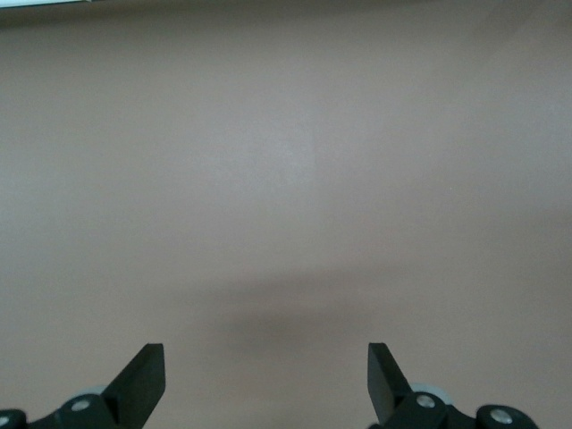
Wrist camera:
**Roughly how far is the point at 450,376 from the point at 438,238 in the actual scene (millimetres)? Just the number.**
238

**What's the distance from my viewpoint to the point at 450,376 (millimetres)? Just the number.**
584

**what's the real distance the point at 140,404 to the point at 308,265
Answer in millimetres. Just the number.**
461

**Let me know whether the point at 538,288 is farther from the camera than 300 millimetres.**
Yes.

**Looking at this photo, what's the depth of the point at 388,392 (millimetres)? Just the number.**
117

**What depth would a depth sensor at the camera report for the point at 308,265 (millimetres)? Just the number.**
581

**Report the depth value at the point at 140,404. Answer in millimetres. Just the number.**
129

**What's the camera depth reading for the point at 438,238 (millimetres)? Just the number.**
572

